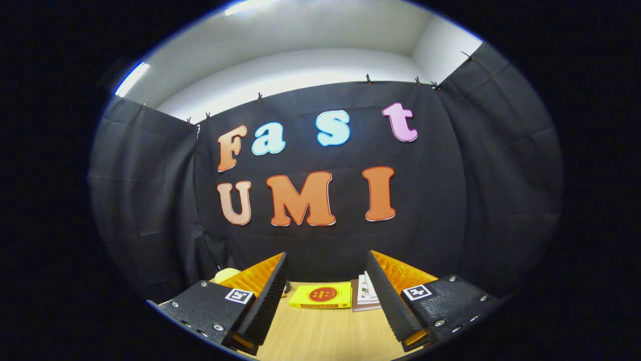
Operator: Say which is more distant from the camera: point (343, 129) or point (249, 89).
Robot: Point (249, 89)
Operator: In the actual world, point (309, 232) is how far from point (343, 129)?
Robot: 62.7 centimeters
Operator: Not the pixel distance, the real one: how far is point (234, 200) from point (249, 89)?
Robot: 108.3 centimeters
